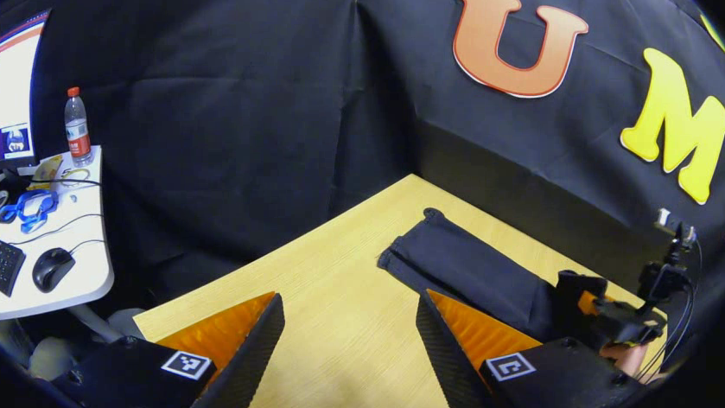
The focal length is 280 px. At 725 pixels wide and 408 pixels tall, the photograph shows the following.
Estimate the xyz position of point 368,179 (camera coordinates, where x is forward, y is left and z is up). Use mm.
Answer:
(814, -18, 82)

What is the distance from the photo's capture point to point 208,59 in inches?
18.56

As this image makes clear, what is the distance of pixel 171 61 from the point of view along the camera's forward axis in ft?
1.40

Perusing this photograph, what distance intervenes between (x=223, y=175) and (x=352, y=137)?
382mm

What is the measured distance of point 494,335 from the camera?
3.80 inches

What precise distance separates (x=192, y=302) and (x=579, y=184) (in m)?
0.74

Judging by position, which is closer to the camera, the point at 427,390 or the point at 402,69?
the point at 427,390

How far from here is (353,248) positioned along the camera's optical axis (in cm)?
46.7

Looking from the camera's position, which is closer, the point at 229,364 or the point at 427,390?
the point at 229,364

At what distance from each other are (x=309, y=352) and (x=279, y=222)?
0.59 meters

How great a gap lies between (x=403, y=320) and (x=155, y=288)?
89.1cm

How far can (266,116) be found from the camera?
0.63 metres

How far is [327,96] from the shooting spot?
679 mm

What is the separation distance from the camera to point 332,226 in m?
0.50

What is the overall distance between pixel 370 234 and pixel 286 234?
455 mm

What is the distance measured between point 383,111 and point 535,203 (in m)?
0.47

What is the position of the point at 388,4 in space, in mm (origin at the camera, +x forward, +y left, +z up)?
(521, -68, 564)

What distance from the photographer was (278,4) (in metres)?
0.46

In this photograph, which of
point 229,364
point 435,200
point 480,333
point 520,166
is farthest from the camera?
point 435,200

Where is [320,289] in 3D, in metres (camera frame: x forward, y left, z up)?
(0.385, 0.061, -0.142)

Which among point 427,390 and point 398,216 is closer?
point 427,390

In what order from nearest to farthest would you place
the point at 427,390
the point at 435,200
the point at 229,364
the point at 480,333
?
the point at 229,364
the point at 480,333
the point at 427,390
the point at 435,200

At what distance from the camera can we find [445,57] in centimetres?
53.0
